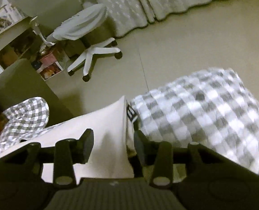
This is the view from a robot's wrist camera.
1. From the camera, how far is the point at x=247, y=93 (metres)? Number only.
0.212
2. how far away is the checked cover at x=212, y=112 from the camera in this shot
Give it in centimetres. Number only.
19.7
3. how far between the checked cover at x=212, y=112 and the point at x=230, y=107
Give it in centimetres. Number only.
2.7
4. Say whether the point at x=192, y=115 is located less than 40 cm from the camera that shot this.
Yep.
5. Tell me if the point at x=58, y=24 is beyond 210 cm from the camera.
Nope.
